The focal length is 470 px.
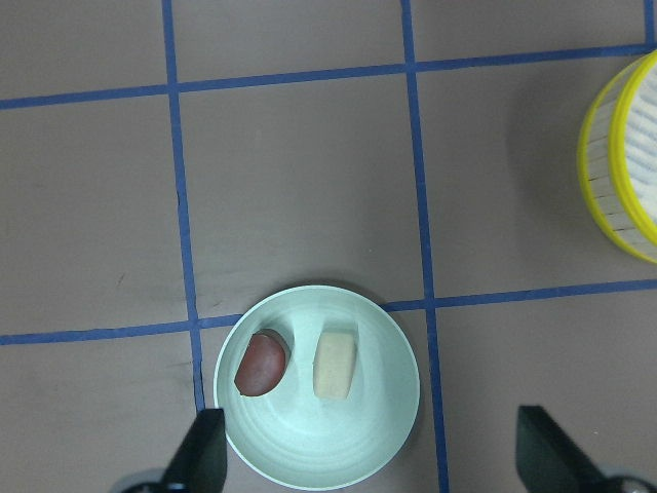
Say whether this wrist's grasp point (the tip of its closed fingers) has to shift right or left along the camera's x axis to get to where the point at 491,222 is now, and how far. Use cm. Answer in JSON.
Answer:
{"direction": "right", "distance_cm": 14.7}

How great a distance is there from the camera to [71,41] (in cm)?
47.9

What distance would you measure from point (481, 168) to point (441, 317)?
0.155m

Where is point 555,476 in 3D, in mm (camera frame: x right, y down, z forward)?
(57, 59, 120)

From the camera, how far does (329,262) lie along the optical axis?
1.576ft

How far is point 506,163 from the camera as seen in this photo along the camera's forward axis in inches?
18.79

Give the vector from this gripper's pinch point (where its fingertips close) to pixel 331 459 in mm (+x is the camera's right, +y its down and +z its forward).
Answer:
(-14, 155, 313)

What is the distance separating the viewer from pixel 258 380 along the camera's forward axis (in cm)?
43.8

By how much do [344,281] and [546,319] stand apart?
0.680 feet

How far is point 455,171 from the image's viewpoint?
0.478m

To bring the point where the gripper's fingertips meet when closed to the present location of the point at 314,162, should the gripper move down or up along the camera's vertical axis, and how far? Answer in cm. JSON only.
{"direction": "up", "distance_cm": 14.2}

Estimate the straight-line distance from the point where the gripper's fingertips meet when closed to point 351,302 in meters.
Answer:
0.304

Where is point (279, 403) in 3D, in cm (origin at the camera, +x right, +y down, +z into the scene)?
(-5.4, 15.9, 47.8)

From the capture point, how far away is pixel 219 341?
1.581ft

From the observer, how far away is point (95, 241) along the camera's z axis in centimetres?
48.1

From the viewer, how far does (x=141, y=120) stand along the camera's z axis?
480 mm

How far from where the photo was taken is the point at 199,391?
1.584ft

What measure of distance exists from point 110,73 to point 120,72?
0.011m

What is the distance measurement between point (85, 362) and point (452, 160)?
16.69 inches

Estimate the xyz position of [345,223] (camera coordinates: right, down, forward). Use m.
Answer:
(0.012, -0.023, 0.480)

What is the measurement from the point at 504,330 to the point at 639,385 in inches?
5.81

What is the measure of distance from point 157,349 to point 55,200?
183 mm
